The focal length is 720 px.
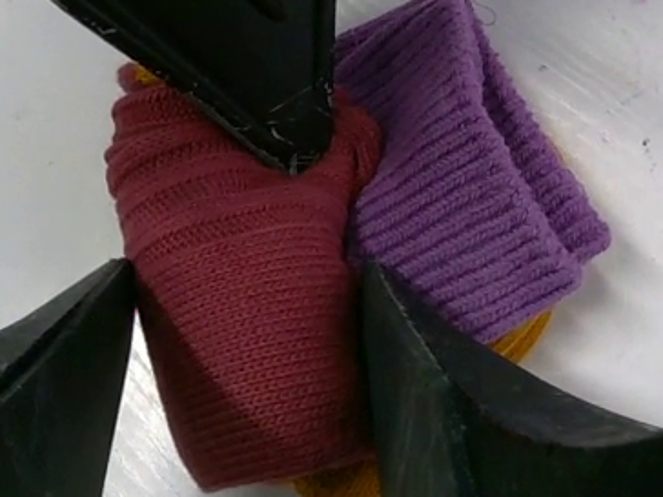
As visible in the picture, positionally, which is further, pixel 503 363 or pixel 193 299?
pixel 193 299

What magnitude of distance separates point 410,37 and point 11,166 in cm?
12.1

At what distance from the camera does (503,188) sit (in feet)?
0.47

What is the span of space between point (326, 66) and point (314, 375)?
61mm

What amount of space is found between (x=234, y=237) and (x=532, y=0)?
3.95 inches

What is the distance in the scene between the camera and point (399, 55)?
15.9 centimetres

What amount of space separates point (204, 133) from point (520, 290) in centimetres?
6.9

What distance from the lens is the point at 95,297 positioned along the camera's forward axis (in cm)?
11.8

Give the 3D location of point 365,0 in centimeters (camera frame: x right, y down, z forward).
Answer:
(0.9, -6.7, 19.0)

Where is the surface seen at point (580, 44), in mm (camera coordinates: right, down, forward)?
(60, -49, 175)

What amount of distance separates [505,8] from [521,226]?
6.9 cm

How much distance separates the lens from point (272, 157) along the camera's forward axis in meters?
0.15

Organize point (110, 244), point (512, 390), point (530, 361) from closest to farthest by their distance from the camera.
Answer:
point (512, 390) < point (530, 361) < point (110, 244)

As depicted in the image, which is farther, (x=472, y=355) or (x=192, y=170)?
(x=192, y=170)

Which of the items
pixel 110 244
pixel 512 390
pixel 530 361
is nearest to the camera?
pixel 512 390

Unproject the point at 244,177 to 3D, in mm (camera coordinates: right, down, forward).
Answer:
(-18, -14, 144)

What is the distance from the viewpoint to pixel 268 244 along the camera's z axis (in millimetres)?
140

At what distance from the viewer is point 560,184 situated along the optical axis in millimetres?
146

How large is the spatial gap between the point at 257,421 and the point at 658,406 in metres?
0.08

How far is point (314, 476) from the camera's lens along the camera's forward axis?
148mm

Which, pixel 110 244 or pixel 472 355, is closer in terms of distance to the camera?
pixel 472 355

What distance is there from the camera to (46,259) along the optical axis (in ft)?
0.62

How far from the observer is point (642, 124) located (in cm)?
16.7
